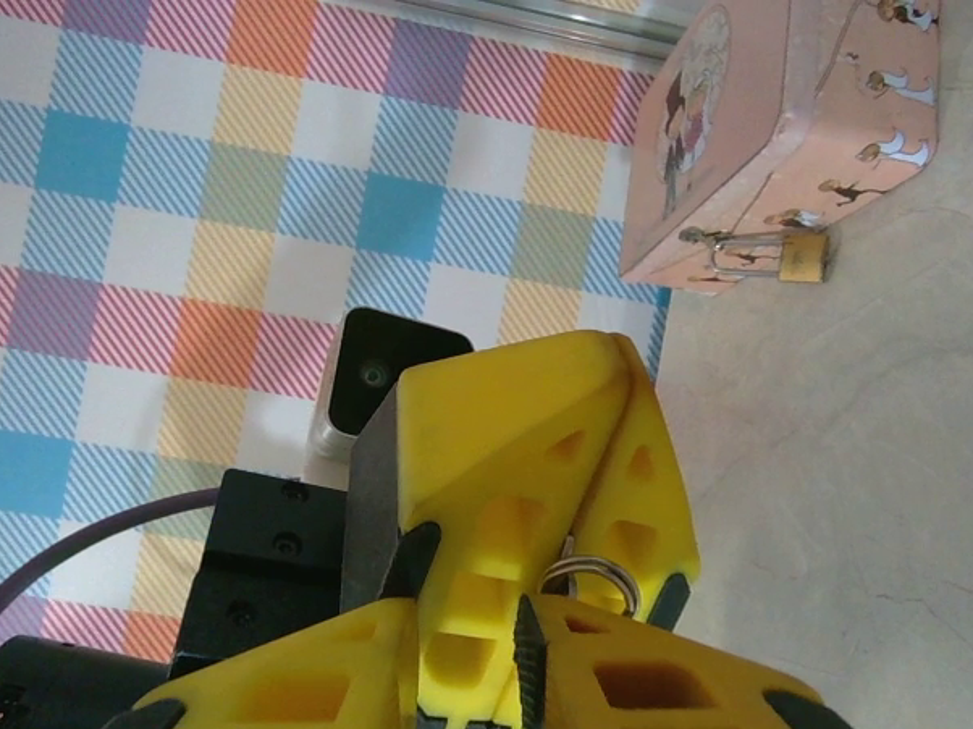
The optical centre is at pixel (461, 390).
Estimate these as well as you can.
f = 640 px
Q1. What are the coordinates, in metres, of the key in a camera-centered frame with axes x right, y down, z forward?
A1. (0.021, 0.028, 0.096)

